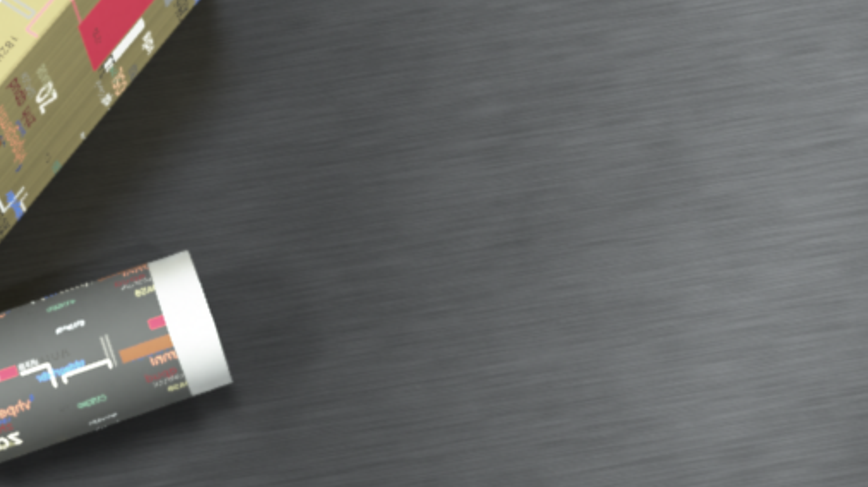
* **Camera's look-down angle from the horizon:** 69 degrees
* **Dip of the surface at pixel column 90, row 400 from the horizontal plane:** 55 degrees
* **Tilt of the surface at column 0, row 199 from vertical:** 0 degrees
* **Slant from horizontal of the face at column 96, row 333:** 4 degrees
